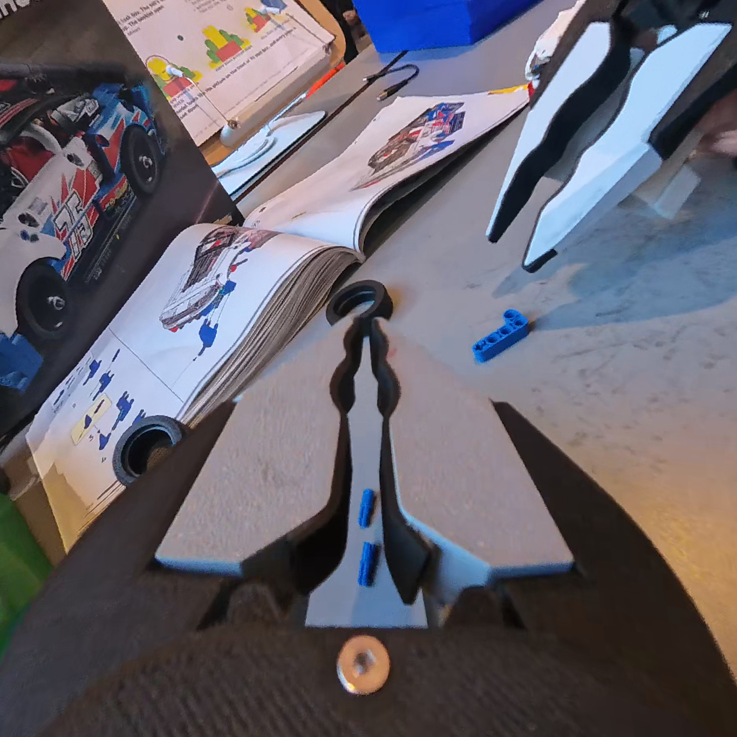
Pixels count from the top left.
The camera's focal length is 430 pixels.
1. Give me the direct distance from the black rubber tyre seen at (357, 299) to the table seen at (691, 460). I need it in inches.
8.0 in.
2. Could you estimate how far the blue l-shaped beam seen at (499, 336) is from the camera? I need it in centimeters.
21.9 cm.
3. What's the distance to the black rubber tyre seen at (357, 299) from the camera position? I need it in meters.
0.295 m.
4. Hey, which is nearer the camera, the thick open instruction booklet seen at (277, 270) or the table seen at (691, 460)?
The table.
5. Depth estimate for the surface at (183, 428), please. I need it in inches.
9.9 in.
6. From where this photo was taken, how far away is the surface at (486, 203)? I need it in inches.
12.3 in.
